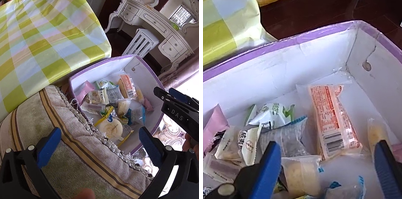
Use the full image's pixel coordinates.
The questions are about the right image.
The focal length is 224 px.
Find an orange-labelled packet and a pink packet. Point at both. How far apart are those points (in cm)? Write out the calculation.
Orange-labelled packet: at (333, 120), depth ≈ 28.4 cm
Pink packet: at (211, 133), depth ≈ 27.0 cm
Offset across the image ≈ 16.6 cm
Depth offset = 28.4 − 27.0 = 1.4 cm
Straight-line distance = √(offset across the image² + depth offset²) = √(16.6² + 1.4²) = 16.7 cm
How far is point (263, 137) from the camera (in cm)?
28.6
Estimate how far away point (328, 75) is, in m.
0.381
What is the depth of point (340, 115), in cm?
28.7
